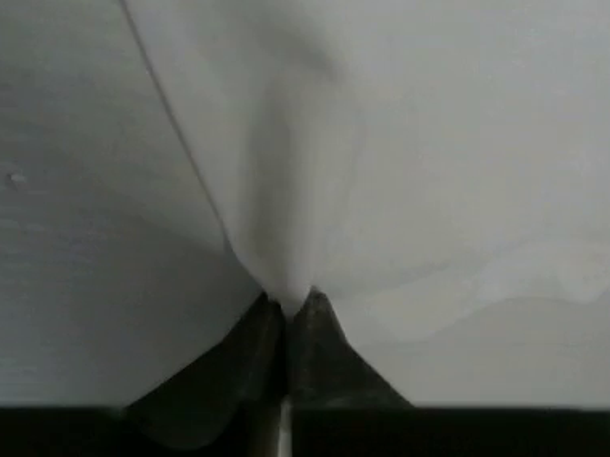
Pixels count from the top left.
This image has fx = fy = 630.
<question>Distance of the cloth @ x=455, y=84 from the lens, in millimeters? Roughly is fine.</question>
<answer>127 millimeters</answer>
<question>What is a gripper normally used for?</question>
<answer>It is normally used for grasping and holding objects so they can be moved.</answer>
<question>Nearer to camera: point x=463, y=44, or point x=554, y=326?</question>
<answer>Point x=463, y=44</answer>
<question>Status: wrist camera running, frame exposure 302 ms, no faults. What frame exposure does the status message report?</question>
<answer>The reported frame exposure is 302 ms.</answer>
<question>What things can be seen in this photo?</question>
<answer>A pale cloth, a light-coloured surface beneath it and the dark tips of a gripper are in view.</answer>
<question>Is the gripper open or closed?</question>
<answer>Closed, or nearly so</answer>
